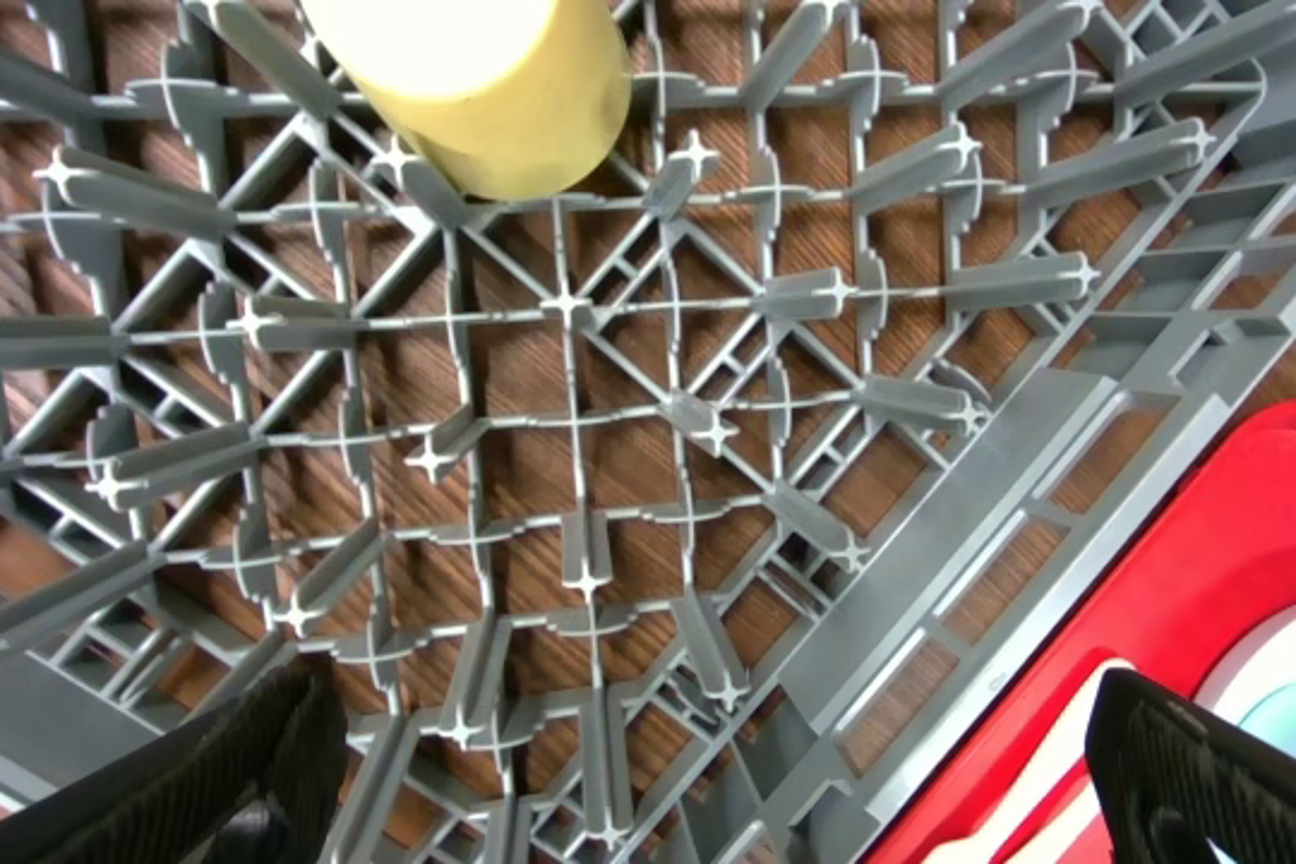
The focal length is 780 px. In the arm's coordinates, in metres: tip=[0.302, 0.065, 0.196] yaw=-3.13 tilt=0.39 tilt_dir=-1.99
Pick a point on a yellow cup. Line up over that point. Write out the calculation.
Yellow cup: at (466, 87)
Going straight down, the gripper lands at: (620, 466)
Error right in the picture ≈ -0.039 m
Error up in the picture ≈ 0.099 m
Picture right, in the arm's axes = (cos(yaw), sin(yaw)) = (cos(-3.13), sin(-3.13)) = (-1.000, -0.012)
Picture up, in the arm's axes = (-sin(yaw), cos(yaw)) = (0.012, -1.000)
Move = error right × picture right + error up × picture up = -0.039 × (-1.000, -0.012) + 0.099 × (0.012, -1.000) = (0.040, -0.099) m
Target = tip + move = (0.302, 0.065) + (0.040, -0.099) = (0.342, -0.034) m
Distance to move = √(0.040² + (-0.099)²) = 0.107 m
Lined up before the move (within 0.02 m)? 0.107 ≥ 0.02, so no
